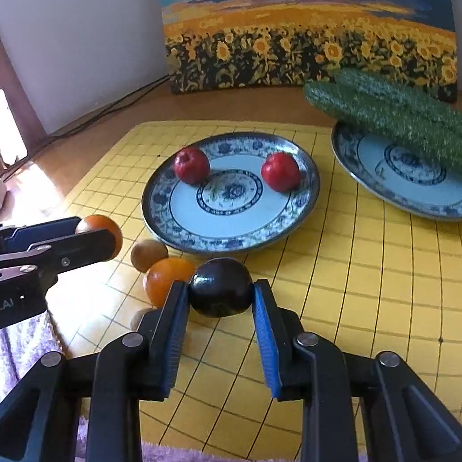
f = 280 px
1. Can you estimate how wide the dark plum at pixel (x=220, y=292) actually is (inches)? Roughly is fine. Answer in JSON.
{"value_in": 1}
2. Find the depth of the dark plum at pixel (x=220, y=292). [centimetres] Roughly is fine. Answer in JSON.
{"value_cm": 11}
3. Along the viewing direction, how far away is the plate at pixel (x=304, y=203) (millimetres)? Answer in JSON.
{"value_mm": 193}
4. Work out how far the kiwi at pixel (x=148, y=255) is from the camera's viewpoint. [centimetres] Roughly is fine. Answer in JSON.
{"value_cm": 19}
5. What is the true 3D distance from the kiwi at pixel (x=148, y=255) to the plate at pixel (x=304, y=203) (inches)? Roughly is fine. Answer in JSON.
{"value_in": 5}
